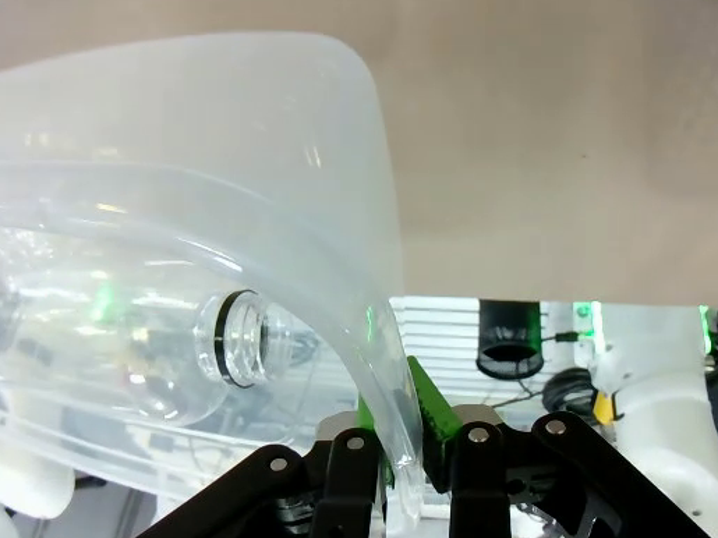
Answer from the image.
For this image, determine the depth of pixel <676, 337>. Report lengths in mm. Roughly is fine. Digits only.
466
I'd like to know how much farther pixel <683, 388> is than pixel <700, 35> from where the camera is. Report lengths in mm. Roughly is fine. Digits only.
209
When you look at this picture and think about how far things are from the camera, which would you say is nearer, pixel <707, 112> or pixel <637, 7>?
pixel <637, 7>
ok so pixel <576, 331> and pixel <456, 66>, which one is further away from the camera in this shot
pixel <576, 331>
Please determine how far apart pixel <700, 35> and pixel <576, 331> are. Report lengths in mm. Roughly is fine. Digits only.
415
